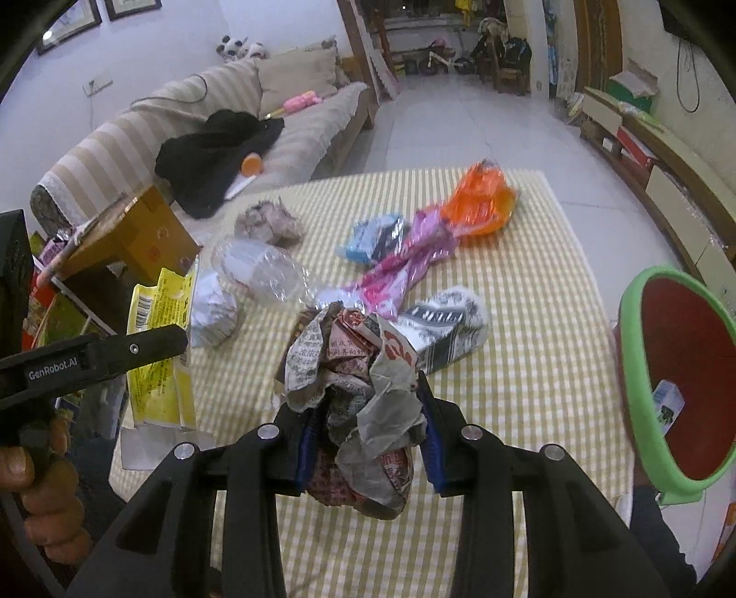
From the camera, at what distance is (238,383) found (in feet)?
0.801

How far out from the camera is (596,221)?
0.828 metres

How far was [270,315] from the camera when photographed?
0.935 feet

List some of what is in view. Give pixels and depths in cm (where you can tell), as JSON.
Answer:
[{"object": "yellow packet", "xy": [158, 393], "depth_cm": 12.8}, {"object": "crumpled newspaper wad", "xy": [358, 368], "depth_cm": 9.0}, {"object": "green-rimmed red bin", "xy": [681, 387]}, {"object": "sofa", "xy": [326, 126], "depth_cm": 89.3}, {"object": "printed carton", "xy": [442, 331], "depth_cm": 18.3}]

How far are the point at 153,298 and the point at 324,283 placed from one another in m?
0.179

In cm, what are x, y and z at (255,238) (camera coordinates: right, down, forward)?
(-13.5, -8.5, 31.2)

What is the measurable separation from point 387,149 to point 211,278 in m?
1.507

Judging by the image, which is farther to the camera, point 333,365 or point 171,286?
point 171,286

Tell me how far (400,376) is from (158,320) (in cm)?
15.4

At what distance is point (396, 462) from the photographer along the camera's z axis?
0.273 feet

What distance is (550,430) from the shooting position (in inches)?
6.44

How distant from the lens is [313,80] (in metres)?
1.174

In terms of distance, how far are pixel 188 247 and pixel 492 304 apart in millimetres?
465

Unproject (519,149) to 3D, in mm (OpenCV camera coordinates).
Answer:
(850, -897, 1235)

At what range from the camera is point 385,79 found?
2126 mm

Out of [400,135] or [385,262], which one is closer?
[385,262]

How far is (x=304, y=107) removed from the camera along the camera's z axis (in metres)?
1.147
